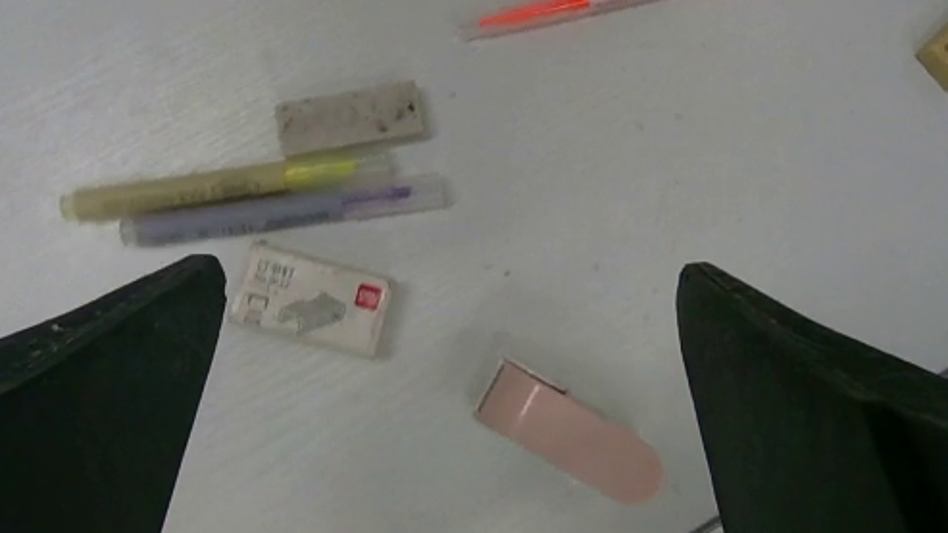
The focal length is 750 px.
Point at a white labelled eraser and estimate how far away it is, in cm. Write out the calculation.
Pixel: (320, 303)
Edge pixels: (244, 281), (383, 319)
Size in the image = sqrt((383 - 244)**2 + (319 - 281)**2) = 144 px
Actual size ~ 5.1 cm
Depth = focal length * actual size / size in the image = 750 * 5.1 / 144 = 26.6 cm
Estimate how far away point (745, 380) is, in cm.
11.2
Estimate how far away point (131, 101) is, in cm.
28.3
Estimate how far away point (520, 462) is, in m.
0.28
